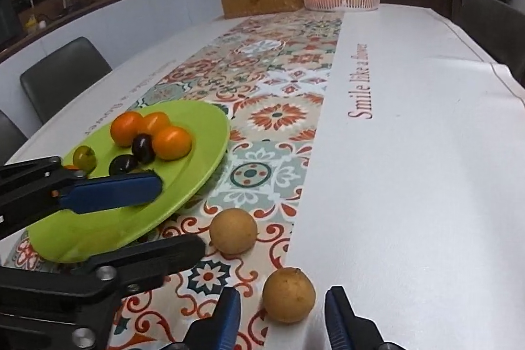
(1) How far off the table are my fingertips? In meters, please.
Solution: 0.024
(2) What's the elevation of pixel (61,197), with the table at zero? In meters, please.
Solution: 0.076
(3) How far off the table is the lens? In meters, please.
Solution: 0.143
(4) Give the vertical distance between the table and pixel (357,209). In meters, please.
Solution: 0.000
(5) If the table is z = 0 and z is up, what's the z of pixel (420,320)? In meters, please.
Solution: 0.000
